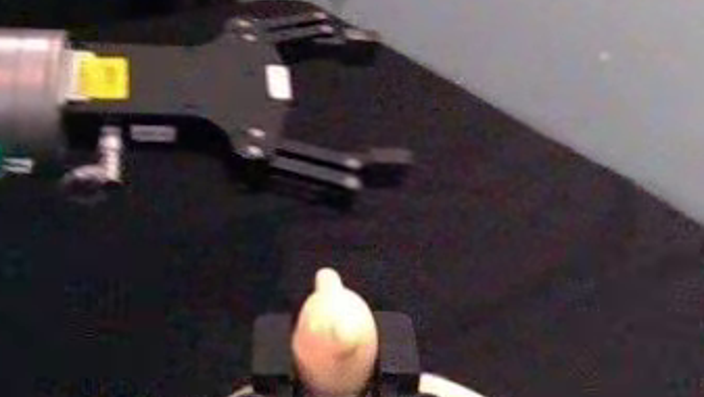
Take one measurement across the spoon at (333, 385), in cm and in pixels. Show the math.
Real span ≈ 1.2 cm
Edge pixels: (299, 385), (366, 385)
Span in pixels = 366 - 299 = 67 px
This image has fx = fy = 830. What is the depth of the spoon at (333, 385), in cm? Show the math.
Depth = focal length · real span / span in pixels = 830 · 1.2 / 67 = 14.9 cm
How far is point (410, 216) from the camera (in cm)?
51.6
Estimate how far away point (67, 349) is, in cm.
40.2
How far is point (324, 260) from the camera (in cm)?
47.2
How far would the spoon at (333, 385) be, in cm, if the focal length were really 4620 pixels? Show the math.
Depth = focal length · real span / span in pixels = 4620 · 1.2 / 67 = 82.7 cm
